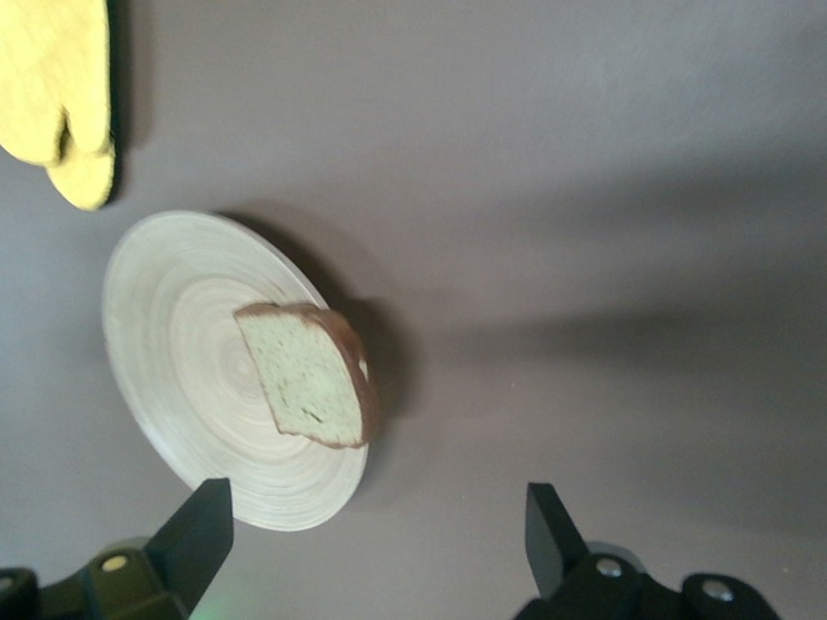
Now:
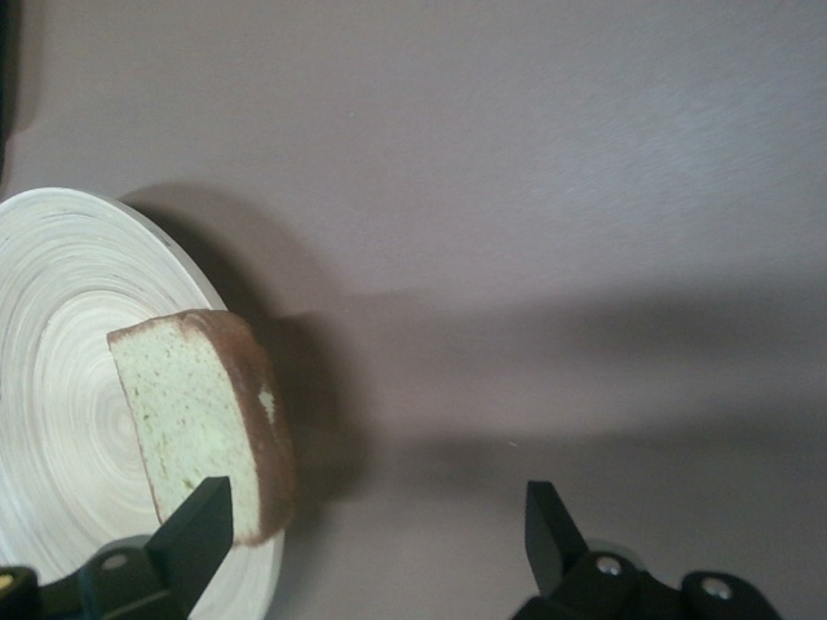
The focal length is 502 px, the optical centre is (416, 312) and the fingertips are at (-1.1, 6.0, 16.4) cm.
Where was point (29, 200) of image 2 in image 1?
[166, 219]
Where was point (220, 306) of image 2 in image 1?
[322, 302]
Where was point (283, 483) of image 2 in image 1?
[374, 413]
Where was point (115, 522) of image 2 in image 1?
[239, 431]
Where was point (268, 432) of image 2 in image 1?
[365, 385]
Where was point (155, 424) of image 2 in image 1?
[277, 373]
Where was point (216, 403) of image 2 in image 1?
[331, 368]
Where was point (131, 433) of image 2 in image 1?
[249, 373]
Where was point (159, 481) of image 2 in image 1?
[279, 407]
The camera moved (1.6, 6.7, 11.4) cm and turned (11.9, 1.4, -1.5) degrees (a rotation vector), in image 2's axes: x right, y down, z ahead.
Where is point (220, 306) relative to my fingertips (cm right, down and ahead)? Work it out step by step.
Same point in image 1: (322, 302)
Lens distortion: small
Corrected for the turn = (322, 302) rotated by (-11.9, -1.4, 1.5) degrees = (306, 405)
Shift in y = 405 − 306 = 99 px
Pixels from centre = 405 − 312 = 93 px
Depth = (focal length × move down − pixels from centre × move ahead) ÷ shift = (502 × 6.7 − 93 × 11.4) ÷ 99 = (3363.4 − 1060.2) ÷ 99 = 2303.2 ÷ 99 = 23.3 cm
Right of the camera = (x − centre x) × depth ÷ focal length = (220 − 416) × 23.3 ÷ 502 = -9.1 cm
Down from the camera = (y − centre y) × depth ÷ focal length = (306 − 312) × 23.3 ÷ 502 = -0.3 cm
Offset = (right, down, depth) − fingertips = (-9.1, -0.3, 23.3) − (-1.1, 6.0, 16.4) = (-8.0, -6.3, 6.9) cm
If I closed now, would that point be between the fingertips? no
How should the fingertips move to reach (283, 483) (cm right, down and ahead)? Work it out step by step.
Same point in image 1: (374, 413)
Lens distortion: small
Corrected for the turn = (374, 413) rotated by (-11.9, -1.4, 1.5) degrees = (354, 527)
Shift in x = 354 − 283 = 71 px
Pixels from centre = 354 − 416 = -62 px
Depth = (focal length × move right − pixels from centre × move ahead) ÷ shift = (502 × 1.6 − (-62) × 11.4) ÷ 71 = (803.2 − (-706.8)) ÷ 71 = 1510 ÷ 71 = 21.3 cm
Right of the camera = (x − centre x) × depth ÷ focal length = (283 − 416) × 21.3 ÷ 502 = -5.6 cm
Down from the camera = (y − centre y) × depth ÷ focal length = (483 − 312) × 21.3 ÷ 502 = 7.3 cm
Offset = (right, down, depth) − fingertips = (-5.6, 7.3, 21.3) − (-1.1, 6.0, 16.4) = (-4.5, 1.3, 4.9) cm
If I closed now, would that point be between the fingertips? no
